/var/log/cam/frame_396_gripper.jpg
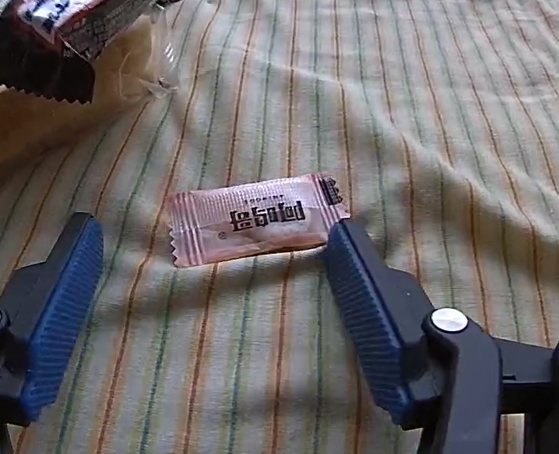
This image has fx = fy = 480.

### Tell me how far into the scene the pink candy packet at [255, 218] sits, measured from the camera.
about 13 cm

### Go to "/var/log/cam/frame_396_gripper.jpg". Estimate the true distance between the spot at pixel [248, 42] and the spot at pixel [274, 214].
about 9 cm

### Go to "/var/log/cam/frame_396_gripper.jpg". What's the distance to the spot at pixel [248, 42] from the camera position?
about 18 cm

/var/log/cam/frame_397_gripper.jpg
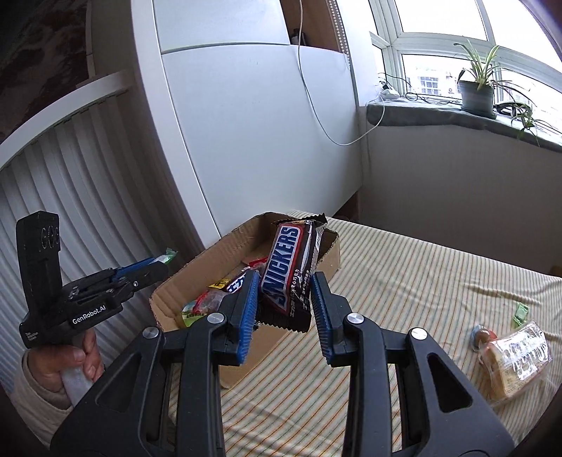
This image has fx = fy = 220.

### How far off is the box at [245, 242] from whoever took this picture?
about 39 cm

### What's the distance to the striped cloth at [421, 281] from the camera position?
about 27 cm

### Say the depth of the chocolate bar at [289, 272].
about 11 cm

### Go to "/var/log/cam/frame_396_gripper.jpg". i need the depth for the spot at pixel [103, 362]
about 11 cm

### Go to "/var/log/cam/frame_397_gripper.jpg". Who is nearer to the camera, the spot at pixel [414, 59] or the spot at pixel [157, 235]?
the spot at pixel [157, 235]

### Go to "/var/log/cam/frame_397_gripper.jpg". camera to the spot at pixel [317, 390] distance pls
about 18 cm

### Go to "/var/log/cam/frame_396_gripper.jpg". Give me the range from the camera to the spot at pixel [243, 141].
about 15 cm

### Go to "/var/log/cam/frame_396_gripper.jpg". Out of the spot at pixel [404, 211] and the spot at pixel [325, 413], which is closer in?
the spot at pixel [325, 413]

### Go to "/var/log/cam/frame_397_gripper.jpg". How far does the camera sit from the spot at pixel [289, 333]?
about 25 cm

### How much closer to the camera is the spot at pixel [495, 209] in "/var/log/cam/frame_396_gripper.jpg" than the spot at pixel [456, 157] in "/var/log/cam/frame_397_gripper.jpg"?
37 cm

